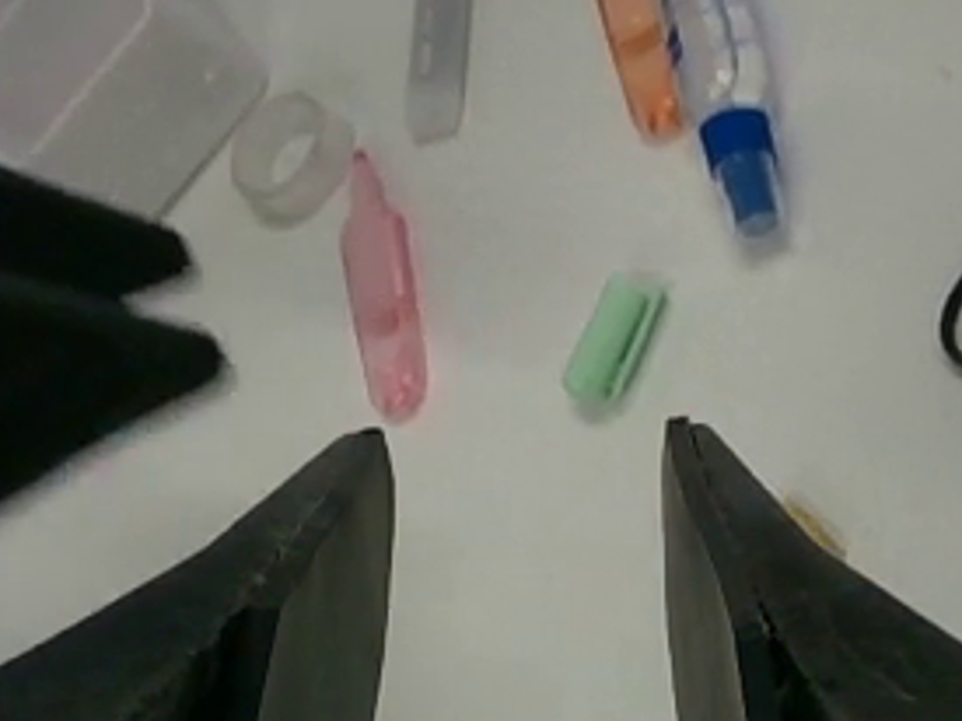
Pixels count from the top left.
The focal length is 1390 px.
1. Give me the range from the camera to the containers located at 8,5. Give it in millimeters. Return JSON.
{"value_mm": 618}
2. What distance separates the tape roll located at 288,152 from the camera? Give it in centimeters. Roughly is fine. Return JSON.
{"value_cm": 58}
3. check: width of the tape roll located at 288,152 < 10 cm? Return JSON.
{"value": true}
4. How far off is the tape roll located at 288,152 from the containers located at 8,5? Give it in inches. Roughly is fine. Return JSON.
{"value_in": 6}
